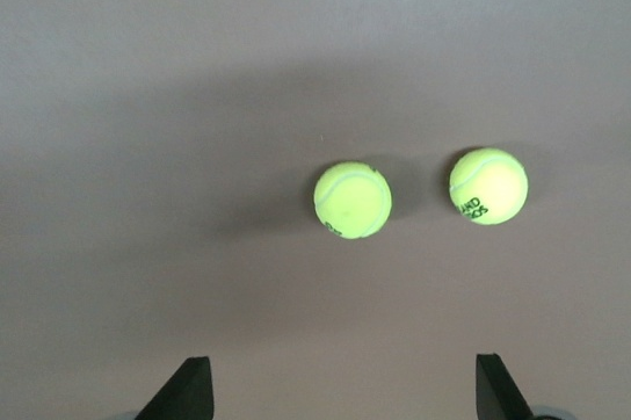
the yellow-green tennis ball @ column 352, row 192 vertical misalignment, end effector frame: 4 centimetres up
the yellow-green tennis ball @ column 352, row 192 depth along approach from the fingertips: 21 centimetres
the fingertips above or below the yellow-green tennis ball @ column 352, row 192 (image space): below
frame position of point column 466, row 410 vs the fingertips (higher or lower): lower
